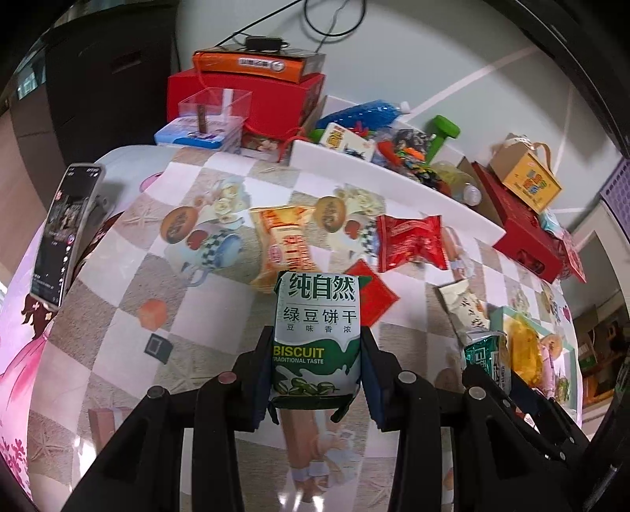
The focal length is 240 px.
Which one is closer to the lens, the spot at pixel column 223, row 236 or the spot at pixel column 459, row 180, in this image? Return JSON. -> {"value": "spot at pixel column 223, row 236"}
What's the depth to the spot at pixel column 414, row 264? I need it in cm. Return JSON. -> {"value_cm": 28.4}
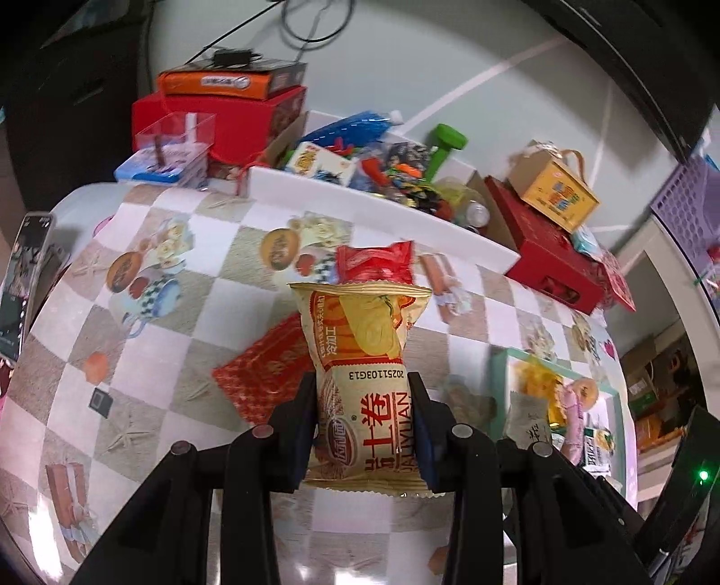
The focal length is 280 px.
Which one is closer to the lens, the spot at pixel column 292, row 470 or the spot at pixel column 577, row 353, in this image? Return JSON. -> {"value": "spot at pixel column 292, row 470"}
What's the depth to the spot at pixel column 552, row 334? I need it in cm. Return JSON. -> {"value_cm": 35.3}
